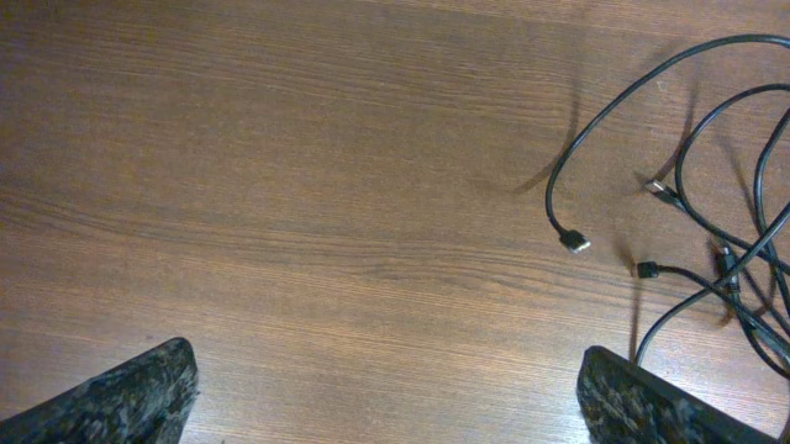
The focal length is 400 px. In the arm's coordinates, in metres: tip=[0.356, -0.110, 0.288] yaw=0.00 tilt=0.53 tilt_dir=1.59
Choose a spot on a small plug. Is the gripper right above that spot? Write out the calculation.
Small plug: at (574, 241)
Spot straight below the gripper: (398, 278)
Gap right in the image ≈ 0.170 m
Gap up in the image ≈ 0.038 m
Image right, in the arm's axes = (cos(yaw), sin(yaw)) = (cos(0.00), sin(0.00)) = (1.000, 0.000)
Image up, in the arm's axes = (-sin(yaw), cos(yaw)) = (0.000, 1.000)
Move = gap right · image right + gap up · image up = 0.170 · (1.000, 0.000) + 0.038 · (0.000, 1.000) = (0.170, 0.038) m
Goal = tip + move = (0.356, -0.110) + (0.170, 0.038) = (0.526, -0.072) m
Distance to move = √(0.170² + 0.038²) = 0.174 m
Lined up (within 0.02 m)? 0.174 ≥ 0.02, so no
